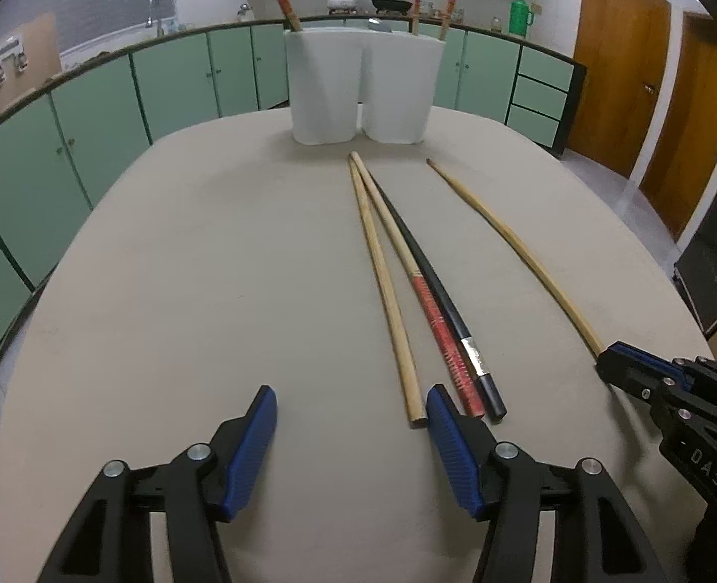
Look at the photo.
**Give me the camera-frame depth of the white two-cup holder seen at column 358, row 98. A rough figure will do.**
27 cm

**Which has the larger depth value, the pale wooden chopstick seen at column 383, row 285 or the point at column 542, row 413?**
the pale wooden chopstick seen at column 383, row 285

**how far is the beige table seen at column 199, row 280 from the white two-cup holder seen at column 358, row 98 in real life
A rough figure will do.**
23 cm

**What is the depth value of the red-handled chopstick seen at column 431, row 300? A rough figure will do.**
15 cm

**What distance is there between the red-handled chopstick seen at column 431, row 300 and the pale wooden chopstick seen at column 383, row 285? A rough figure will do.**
3 cm

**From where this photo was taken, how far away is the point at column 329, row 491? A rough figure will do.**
10 cm

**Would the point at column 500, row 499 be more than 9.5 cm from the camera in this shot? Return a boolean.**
false

